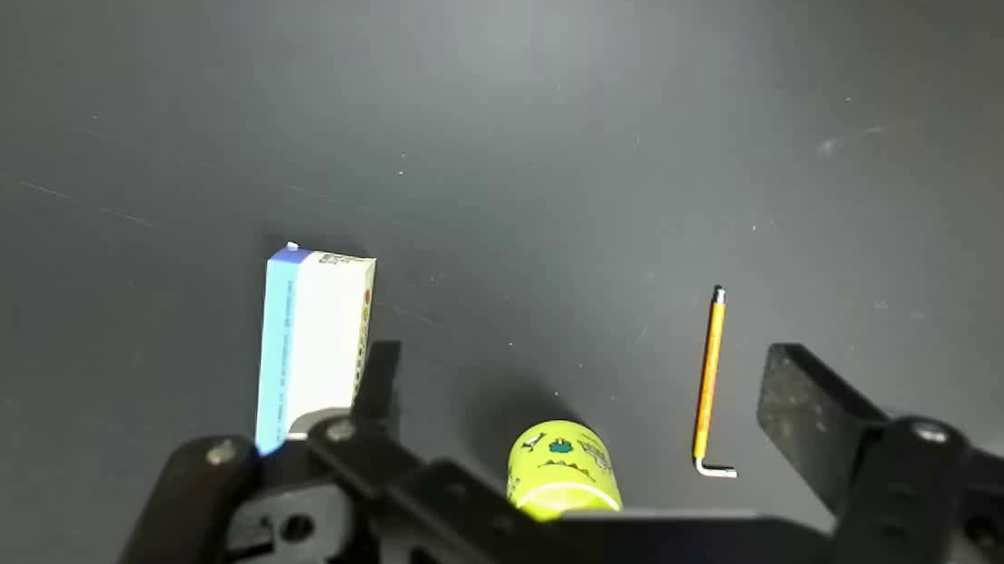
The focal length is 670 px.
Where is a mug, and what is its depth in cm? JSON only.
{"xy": [560, 458], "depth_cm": 48.6}
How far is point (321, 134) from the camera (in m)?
0.499
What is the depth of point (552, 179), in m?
0.495
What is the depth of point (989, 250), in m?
0.484
